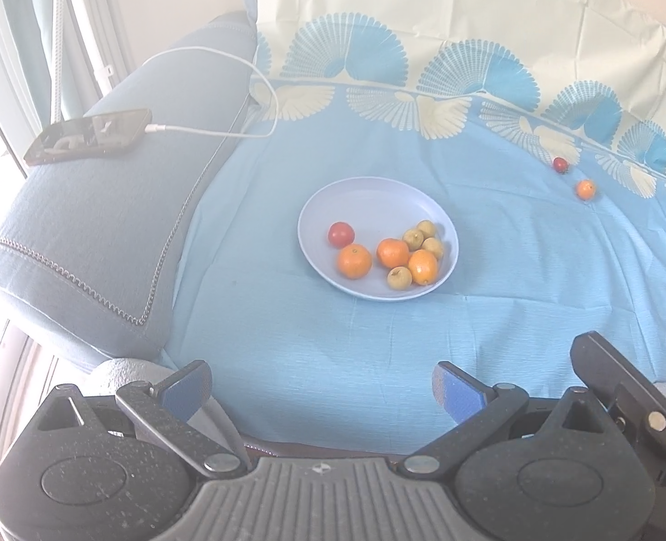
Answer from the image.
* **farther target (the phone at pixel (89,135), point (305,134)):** point (305,134)
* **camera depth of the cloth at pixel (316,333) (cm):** 33.6
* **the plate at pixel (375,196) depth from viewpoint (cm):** 44.3
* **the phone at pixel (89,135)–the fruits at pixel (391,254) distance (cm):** 35.7
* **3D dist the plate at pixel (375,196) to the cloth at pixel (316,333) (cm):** 20.7
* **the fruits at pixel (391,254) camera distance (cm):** 36.5
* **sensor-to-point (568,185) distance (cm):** 50.2
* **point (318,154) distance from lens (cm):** 50.7
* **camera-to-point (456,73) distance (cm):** 57.9
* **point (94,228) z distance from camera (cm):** 24.3
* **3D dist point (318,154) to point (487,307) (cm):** 33.2
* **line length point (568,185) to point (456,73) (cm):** 31.5
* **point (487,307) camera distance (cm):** 35.8
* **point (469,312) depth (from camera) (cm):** 35.5
